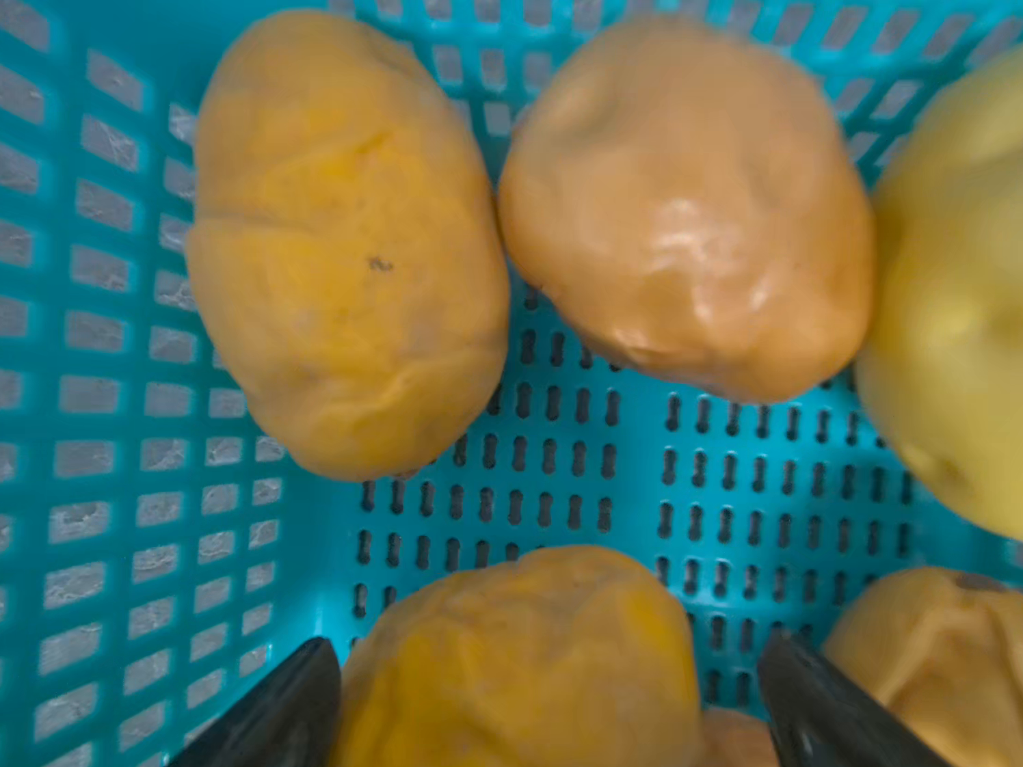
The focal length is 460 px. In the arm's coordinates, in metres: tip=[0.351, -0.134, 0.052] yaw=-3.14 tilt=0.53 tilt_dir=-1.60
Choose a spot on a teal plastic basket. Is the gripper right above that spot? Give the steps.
Teal plastic basket: at (124, 554)
Where the gripper would land: (546, 673)
Offset right in the image ~ -0.084 m
Offset up in the image ~ 0.024 m
Image right, in the arm's axes = (cos(yaw), sin(yaw)) = (cos(-3.14), sin(-3.14)) = (-1.000, -0.002)
Image up, in the arm's axes = (-sin(yaw), cos(yaw)) = (0.002, -1.000)
Move = offset right * image right + offset up * image up = -0.084 * (-1.000, -0.002) + 0.024 * (0.002, -1.000) = (0.084, -0.024) m
New position = tip + move = (0.351, -0.134) + (0.084, -0.024) = (0.435, -0.158) m
Distance to move = sqrt(0.084**2 + (-0.024)**2) = 0.087 m
Lined up (within 0.02 m)? 0.087 >= 0.02, so no
